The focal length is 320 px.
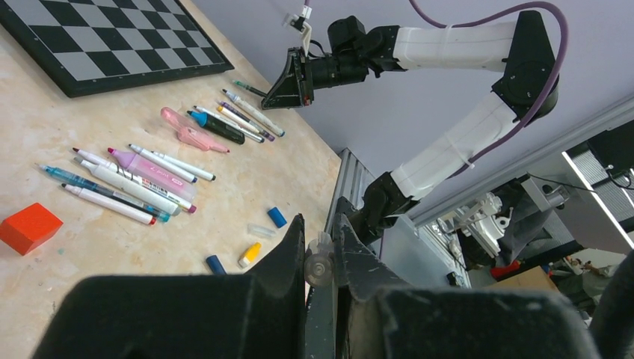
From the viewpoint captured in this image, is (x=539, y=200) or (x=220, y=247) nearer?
(x=220, y=247)

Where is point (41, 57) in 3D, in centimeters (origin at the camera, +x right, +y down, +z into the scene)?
(-28.5, -12.3, 32.5)

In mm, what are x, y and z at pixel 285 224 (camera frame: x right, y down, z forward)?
(-56, 70, 503)

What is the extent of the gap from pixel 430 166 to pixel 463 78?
33.8 cm

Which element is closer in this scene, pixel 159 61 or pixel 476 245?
pixel 159 61

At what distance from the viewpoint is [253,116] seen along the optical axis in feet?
1.961

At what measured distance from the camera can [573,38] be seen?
645mm

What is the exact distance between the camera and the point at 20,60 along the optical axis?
32.7cm

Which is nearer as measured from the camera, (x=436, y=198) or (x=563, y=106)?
(x=563, y=106)

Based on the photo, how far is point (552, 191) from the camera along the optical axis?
0.942 meters

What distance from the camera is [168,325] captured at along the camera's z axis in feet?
0.101

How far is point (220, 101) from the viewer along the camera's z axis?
55.0cm

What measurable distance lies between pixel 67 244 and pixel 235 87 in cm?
41.6

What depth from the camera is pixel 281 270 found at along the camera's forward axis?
0.084m

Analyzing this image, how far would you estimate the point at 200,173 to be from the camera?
42.1cm

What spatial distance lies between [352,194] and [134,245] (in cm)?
49.1

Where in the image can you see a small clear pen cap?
(320, 263)

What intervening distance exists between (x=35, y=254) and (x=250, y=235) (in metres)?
0.227
